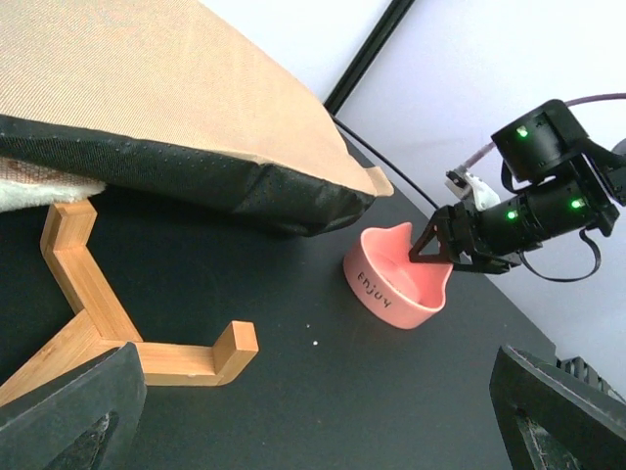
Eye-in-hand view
Prompt: Which vertical edge of the picture, right or left, is nearest to the wooden stand located at column 101, row 327?
Response: Left

Prompt: A puck slides from the wooden stand located at column 101, row 327 horizontally toward the left border of the image. Will it go over the image's central vertical line?
Response: No

